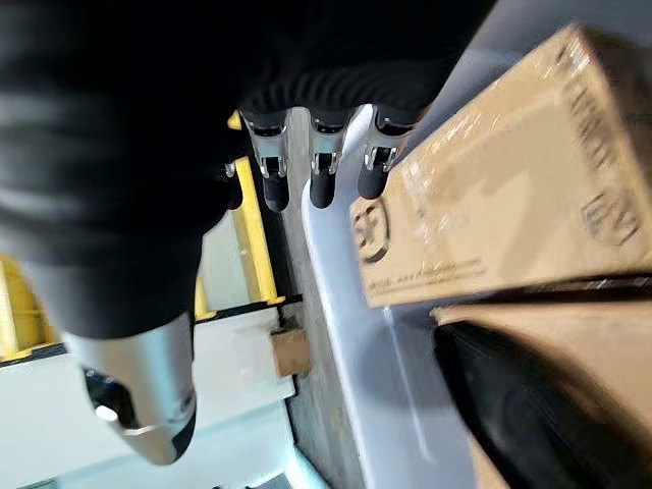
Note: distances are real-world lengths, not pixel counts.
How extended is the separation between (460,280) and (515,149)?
10.5cm

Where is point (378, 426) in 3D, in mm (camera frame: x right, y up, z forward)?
(88, -217, 420)

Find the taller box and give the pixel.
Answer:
(509, 214)

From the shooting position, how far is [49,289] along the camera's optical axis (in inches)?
2.27

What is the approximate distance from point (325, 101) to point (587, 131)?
178 mm

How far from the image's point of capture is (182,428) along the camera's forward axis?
7.8 centimetres

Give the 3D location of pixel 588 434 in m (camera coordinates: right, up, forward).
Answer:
(0.172, -0.108, 0.198)

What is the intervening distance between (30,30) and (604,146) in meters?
0.234

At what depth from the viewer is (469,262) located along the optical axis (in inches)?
10.03

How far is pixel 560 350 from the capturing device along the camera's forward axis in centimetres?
21.5

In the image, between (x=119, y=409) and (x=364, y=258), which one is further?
(x=364, y=258)

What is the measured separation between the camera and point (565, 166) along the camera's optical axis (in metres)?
0.187

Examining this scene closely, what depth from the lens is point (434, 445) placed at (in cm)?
42.2

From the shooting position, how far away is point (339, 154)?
14.9 centimetres

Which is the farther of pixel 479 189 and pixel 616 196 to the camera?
pixel 479 189

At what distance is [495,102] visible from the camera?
21.8 cm

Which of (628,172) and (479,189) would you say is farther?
(479,189)

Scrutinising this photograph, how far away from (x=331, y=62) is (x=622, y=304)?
21.9 cm
